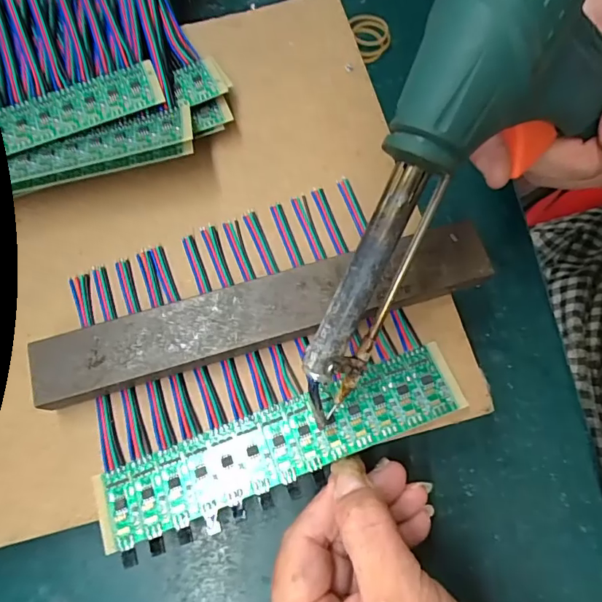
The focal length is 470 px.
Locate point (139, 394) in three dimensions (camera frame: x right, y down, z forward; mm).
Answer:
(-74, 43, 215)

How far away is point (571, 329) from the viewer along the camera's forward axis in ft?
0.906

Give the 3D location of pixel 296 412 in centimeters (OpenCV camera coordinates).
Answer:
(-0.2, 5.0, 21.1)

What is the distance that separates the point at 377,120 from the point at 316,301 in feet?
0.377

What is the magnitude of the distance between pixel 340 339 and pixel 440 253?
0.075 m

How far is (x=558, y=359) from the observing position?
0.254 m

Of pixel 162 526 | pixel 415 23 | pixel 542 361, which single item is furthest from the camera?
pixel 415 23

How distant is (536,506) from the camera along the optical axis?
23.1cm

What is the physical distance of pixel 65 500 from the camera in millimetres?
205

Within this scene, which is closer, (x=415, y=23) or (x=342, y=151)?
(x=342, y=151)

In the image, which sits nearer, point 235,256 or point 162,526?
point 162,526

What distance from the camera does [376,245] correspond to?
0.165 m

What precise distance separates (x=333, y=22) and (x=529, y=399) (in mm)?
241

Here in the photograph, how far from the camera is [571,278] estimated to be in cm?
29.2

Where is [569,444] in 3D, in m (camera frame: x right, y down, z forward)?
(0.138, 0.073, 0.240)

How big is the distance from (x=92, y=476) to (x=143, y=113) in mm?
177

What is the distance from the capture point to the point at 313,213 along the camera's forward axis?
24.2 centimetres

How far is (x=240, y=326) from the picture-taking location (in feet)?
0.684

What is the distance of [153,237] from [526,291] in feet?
0.682

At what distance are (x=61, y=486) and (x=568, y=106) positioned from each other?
0.860 feet

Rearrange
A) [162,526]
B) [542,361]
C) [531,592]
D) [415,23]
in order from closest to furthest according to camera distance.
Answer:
[162,526] < [531,592] < [542,361] < [415,23]

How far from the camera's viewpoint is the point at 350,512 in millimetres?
173
